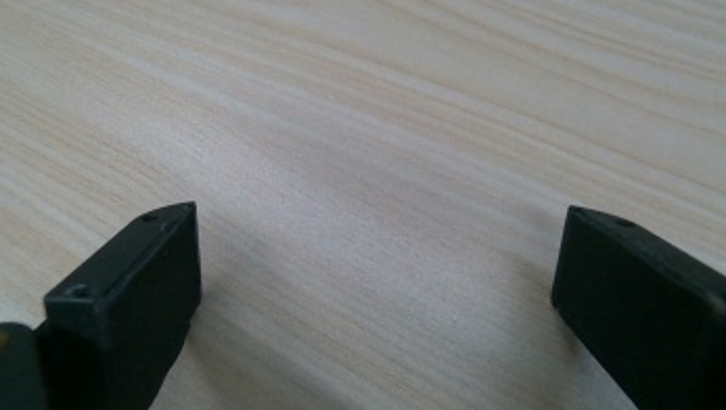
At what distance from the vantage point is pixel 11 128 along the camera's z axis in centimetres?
12.1

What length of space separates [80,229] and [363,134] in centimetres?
7.7

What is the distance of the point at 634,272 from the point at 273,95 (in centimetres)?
10.0

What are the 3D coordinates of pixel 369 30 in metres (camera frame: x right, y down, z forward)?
(0.002, -0.056, 0.145)

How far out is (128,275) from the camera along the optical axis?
60 mm

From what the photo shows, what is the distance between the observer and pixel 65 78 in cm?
13.0

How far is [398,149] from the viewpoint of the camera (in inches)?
4.93

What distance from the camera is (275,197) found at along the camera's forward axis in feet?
0.38

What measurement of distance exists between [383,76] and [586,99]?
5.9 centimetres

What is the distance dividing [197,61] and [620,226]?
0.12 m

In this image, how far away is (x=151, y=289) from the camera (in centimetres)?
6.6

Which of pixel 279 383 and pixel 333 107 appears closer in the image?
pixel 279 383

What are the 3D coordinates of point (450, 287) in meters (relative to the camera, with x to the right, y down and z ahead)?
(0.020, 0.019, 0.109)

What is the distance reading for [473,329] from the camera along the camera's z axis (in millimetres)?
105

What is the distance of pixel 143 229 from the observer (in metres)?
0.07

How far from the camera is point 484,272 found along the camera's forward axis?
111mm

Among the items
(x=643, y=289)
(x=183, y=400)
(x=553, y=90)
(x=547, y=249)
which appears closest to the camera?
(x=643, y=289)

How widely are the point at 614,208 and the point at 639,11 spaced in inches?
3.03

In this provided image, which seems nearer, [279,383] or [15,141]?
[279,383]

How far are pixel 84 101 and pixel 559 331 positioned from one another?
5.52 inches

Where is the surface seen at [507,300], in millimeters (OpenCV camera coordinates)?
(33, 22, 109)

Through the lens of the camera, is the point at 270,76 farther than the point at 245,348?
Yes

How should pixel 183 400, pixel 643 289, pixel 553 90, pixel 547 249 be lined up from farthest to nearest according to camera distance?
pixel 553 90
pixel 547 249
pixel 183 400
pixel 643 289
